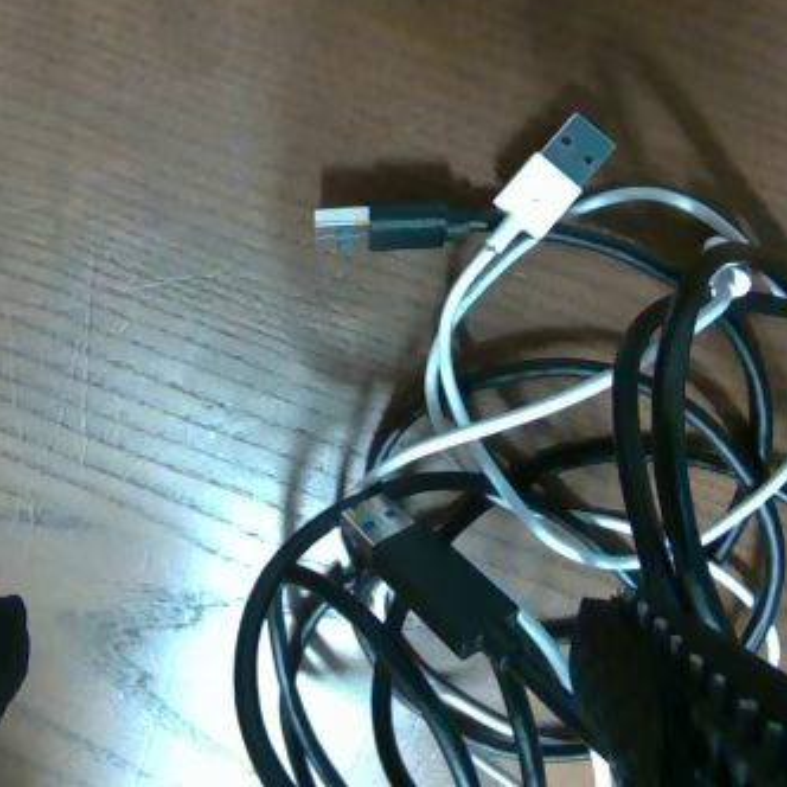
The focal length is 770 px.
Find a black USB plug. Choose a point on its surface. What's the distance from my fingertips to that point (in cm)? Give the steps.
Where the fingertips would meet: pixel (294, 634), depth ≈ 9.5 cm
Black USB plug: pixel (420, 565), depth ≈ 15.0 cm
Ahead = object depth − fingertip depth = 15.0 − 9.5 = 5.5 cm
Right of the fingertips ≈ 2.4 cm
Down from the fingertips ≈ 0.6 cm
Total distance = √(ahead² + right² + down²) = √(5.5² + 2.4² + 0.6²) = 6.0 cm
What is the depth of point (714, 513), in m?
0.198
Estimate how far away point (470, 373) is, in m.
0.188
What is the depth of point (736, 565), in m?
0.201
